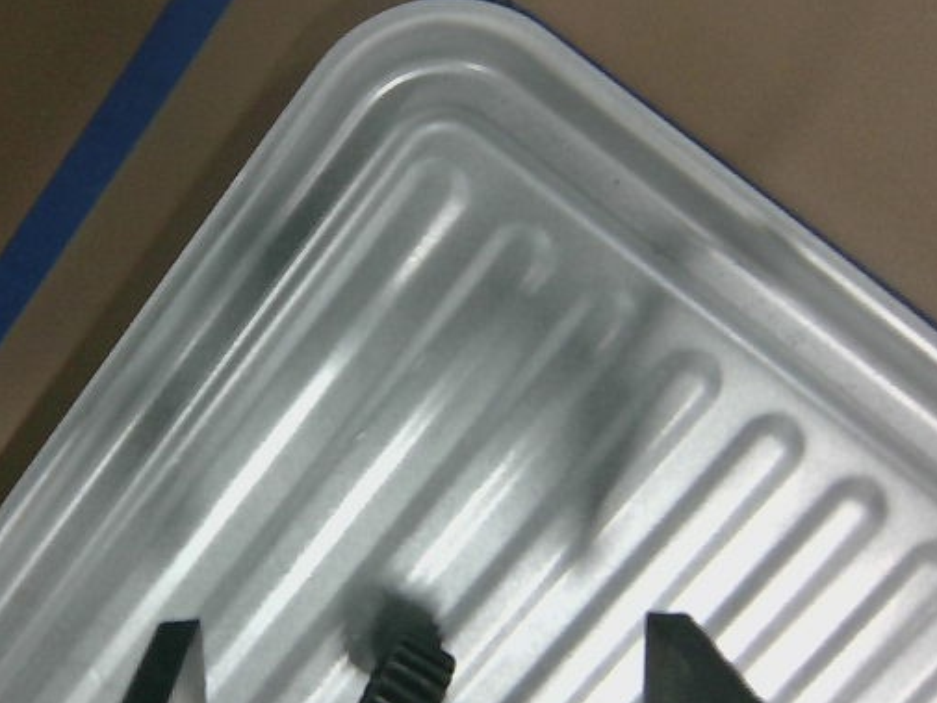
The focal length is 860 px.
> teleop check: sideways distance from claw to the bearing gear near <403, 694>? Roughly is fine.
Compared with the fingertips, the bearing gear near <403, 694> sits off to the side by 3 mm to the left.
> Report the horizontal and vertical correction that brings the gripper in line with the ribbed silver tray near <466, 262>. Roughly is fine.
The lateral and vertical move bringing the gripper in line with the ribbed silver tray near <466, 262> is 9 mm to the right and 71 mm up.
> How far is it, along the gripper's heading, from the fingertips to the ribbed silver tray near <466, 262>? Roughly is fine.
The remaining forward travel before the fingers are even with the ribbed silver tray near <466, 262> is 11 mm.
